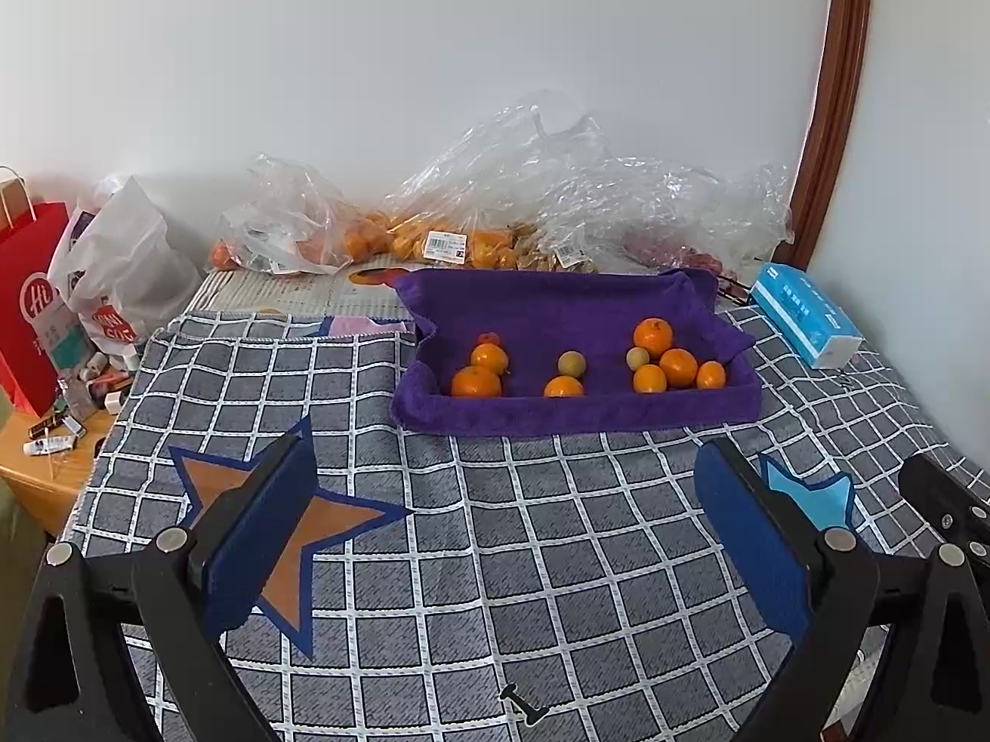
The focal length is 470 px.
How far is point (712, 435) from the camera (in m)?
0.386
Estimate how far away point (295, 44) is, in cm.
50.2
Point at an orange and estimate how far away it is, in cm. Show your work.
Pixel: (473, 383)
Opposite edges: (451, 381), (500, 381)
Span in the image = 500 - 451 = 49 px
Physical span ≈ 4.0 cm
Distance = focal length * physical span / span in the image = 470 * 4.0 / 49 = 38.4 cm
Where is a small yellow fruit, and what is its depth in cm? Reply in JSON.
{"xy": [570, 362], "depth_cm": 42.5}
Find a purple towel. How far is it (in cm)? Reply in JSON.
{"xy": [544, 314], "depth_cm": 52.3}
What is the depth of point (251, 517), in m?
0.074
